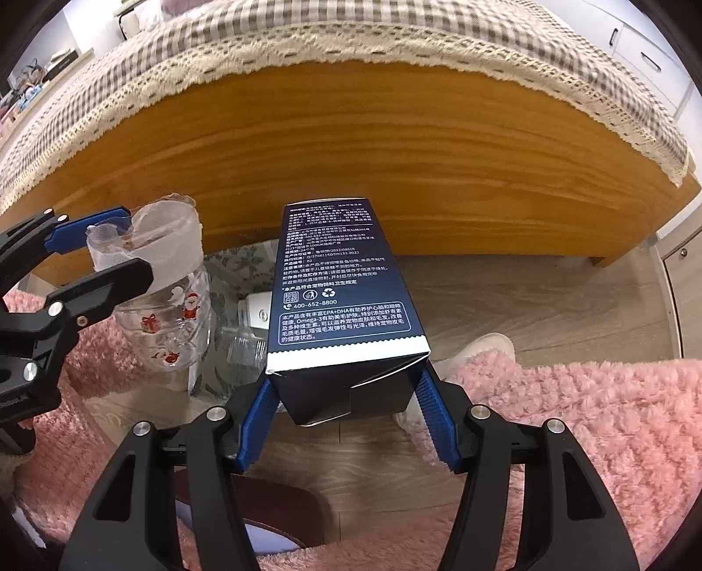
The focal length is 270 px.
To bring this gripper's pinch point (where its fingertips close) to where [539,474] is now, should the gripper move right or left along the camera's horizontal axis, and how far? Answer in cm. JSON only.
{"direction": "right", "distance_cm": 6.2}

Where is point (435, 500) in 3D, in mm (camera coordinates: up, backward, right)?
(-408, -384, 172)

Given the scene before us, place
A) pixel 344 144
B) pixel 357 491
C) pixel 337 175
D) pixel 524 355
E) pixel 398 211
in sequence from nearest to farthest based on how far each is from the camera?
pixel 344 144
pixel 337 175
pixel 398 211
pixel 357 491
pixel 524 355

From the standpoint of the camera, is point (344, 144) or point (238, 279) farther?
point (238, 279)

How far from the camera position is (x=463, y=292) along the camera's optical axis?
51.3cm

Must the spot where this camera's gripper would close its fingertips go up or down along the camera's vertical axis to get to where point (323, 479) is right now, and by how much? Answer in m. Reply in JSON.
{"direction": "down", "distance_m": 0.318}

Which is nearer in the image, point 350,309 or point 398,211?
point 350,309

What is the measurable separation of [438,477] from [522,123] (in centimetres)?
56.5

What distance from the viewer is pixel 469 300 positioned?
1.665 ft

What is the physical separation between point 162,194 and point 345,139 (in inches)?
10.49

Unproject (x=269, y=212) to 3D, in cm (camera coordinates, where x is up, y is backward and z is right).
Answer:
(11.1, -36.5, -11.1)

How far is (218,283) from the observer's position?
391 mm

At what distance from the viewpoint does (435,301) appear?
1.672ft

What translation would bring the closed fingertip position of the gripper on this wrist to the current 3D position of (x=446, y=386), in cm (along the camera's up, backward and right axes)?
(-0.3, 2.8, 4.0)

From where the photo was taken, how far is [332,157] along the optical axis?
265 mm

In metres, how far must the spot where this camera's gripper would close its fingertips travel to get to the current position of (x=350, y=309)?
0.027

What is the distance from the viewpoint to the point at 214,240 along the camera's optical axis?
0.427 metres

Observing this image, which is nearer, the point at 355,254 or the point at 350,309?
the point at 350,309

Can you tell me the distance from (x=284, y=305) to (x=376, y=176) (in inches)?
8.75

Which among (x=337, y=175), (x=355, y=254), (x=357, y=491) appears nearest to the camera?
(x=355, y=254)

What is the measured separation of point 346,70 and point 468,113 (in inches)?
4.73

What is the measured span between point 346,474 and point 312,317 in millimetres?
438

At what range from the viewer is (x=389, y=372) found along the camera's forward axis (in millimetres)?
117

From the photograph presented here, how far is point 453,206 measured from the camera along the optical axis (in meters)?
0.342

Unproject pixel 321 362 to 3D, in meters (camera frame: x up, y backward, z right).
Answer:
(-0.031, -0.112, -0.011)

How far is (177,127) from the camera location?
7.80 inches

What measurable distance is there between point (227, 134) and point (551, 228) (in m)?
0.502
